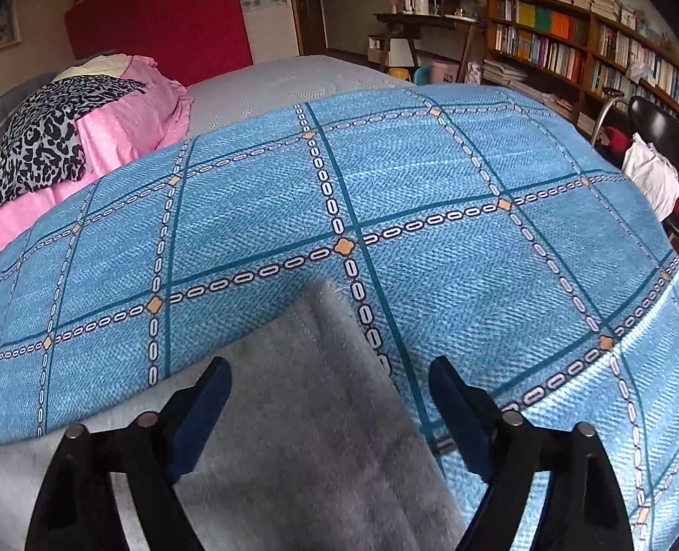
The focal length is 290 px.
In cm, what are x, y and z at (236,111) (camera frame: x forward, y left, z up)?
(93.5, 39.4, 64.7)

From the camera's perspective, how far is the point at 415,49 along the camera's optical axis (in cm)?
222.2

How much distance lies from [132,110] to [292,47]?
285.0 centimetres

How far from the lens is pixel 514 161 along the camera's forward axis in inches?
8.16

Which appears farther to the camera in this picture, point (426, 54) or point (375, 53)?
point (375, 53)

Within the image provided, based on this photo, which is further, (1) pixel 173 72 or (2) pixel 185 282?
(1) pixel 173 72

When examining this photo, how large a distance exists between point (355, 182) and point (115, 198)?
23.9 centimetres

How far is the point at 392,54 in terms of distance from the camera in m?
2.226

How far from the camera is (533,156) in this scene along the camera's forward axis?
211 mm

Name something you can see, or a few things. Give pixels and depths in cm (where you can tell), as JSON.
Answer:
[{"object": "pants", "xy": [312, 422], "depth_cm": 11.0}, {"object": "black chair", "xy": [662, 129]}, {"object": "bed", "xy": [294, 78], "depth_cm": 119.3}]

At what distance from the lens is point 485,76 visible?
1.473m

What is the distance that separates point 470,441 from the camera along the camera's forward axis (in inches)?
2.69

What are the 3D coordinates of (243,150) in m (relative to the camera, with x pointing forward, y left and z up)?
(0.231, 0.086, 0.113)

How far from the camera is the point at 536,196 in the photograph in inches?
7.22

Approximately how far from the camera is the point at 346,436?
0.105 metres

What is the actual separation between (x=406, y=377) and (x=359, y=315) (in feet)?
0.130

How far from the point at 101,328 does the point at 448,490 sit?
8.78 inches

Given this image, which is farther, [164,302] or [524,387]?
[164,302]
